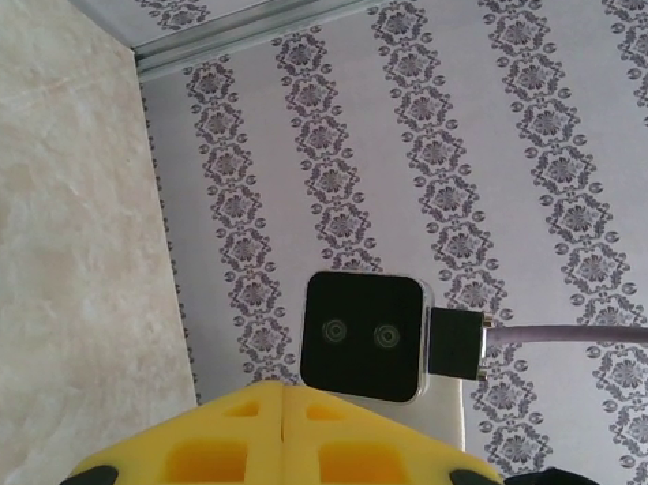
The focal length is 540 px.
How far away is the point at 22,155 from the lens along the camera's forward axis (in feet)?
1.309

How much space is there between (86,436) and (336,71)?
52.2 centimetres

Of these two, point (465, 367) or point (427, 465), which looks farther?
point (465, 367)

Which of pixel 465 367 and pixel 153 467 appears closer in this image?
pixel 153 467

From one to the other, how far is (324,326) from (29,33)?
0.423m

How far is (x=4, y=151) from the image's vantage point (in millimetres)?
379

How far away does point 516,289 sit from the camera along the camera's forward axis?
2.134 ft

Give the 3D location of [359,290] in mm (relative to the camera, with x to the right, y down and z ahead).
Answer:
(12, 16, 187)

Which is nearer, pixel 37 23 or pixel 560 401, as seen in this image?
pixel 37 23

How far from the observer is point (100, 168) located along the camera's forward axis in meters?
0.515

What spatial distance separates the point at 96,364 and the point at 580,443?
0.525m

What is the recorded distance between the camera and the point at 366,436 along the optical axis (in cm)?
7.4

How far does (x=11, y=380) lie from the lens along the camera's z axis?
1.114 feet

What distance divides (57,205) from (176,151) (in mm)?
309

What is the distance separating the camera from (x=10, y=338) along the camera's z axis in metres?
0.346

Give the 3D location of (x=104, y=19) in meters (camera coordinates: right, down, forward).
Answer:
(-0.268, -0.272, 0.620)

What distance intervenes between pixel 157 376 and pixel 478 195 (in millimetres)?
424

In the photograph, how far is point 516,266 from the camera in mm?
653

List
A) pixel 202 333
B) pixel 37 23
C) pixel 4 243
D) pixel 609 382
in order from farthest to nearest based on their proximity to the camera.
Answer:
pixel 202 333, pixel 609 382, pixel 37 23, pixel 4 243

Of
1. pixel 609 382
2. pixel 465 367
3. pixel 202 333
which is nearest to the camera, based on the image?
pixel 465 367

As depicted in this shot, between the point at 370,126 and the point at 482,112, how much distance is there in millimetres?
138

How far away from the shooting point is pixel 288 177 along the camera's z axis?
2.312ft

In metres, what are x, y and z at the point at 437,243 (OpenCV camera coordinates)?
(0.137, 0.000, 0.669)
